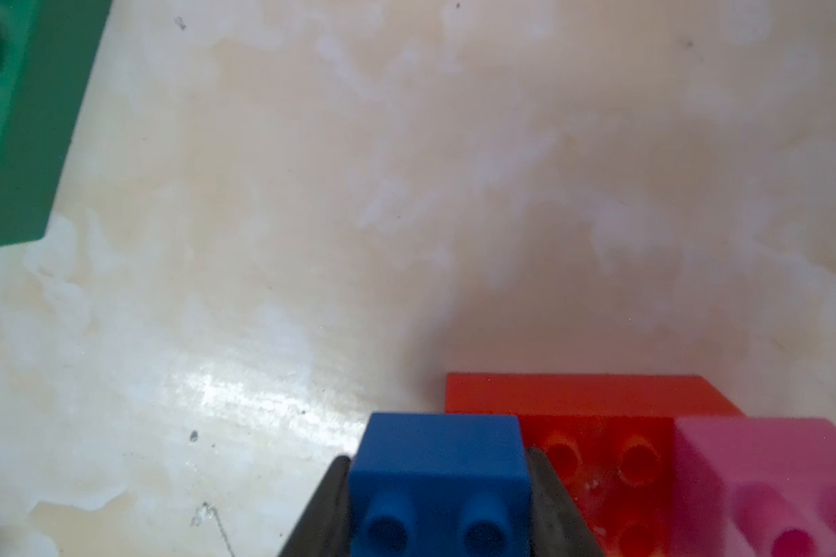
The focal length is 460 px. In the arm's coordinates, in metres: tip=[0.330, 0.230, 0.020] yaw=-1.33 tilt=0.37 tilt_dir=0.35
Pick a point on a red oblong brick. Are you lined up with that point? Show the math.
Red oblong brick: pixel (588, 400)
Spot straight below the gripper: (445, 484)
Error right in the image: about 0.030 m
Error up in the image: about 0.015 m
Image right, in the arm's axes = (cos(yaw), sin(yaw)) = (cos(-1.33), sin(-1.33)) = (0.238, -0.971)
Image up, in the arm's axes = (-sin(yaw), cos(yaw)) = (0.971, 0.238)
Move = error right * image right + error up * image up = 0.030 * (0.238, -0.971) + 0.015 * (0.971, 0.238) = (0.022, -0.026) m
Goal = tip + move = (0.330, 0.230) + (0.022, -0.026) = (0.352, 0.204) m
Length of the move = sqrt(0.022^2 + (-0.026)^2) = 0.034 m
Lined up (within 0.02 m)? 0.034 >= 0.02, so no
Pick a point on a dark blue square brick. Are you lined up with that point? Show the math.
Dark blue square brick: pixel (440, 527)
Spot straight below the gripper: (445, 484)
Error right in the image: about 0.000 m
Error up in the image: about 0.006 m, after correcting for the viewing angle (in raw pixels, the point is below the landing spot)
Image right, in the arm's axes = (cos(yaw), sin(yaw)) = (cos(-1.33), sin(-1.33)) = (0.238, -0.971)
Image up, in the arm's axes = (-sin(yaw), cos(yaw)) = (0.971, 0.238)
Move = error right * image right + error up * image up = 0.000 * (0.238, -0.971) + 0.006 * (0.971, 0.238) = (0.006, 0.001) m
Goal = tip + move = (0.330, 0.230) + (0.006, 0.001) = (0.336, 0.231) m
Length of the move = sqrt(0.006^2 + 0.001^2) = 0.006 m
Lined up (within 0.02 m)? 0.006 < 0.02, so yes
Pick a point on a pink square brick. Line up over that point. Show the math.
Pink square brick: pixel (796, 536)
Spot straight below the gripper: (445, 484)
Error right in the image: about 0.057 m
Error up in the image: about 0.007 m, after correcting for the viewing angle (in raw pixels, the point is below the landing spot)
Image right, in the arm's axes = (cos(yaw), sin(yaw)) = (cos(-1.33), sin(-1.33)) = (0.238, -0.971)
Image up, in the arm's axes = (-sin(yaw), cos(yaw)) = (0.971, 0.238)
Move = error right * image right + error up * image up = 0.057 * (0.238, -0.971) + 0.007 * (0.971, 0.238) = (0.020, -0.054) m
Goal = tip + move = (0.330, 0.230) + (0.020, -0.054) = (0.350, 0.176) m
Length of the move = sqrt(0.020^2 + (-0.054)^2) = 0.058 m
Lined up before moving (within 0.02 m)? 0.058 >= 0.02, so no
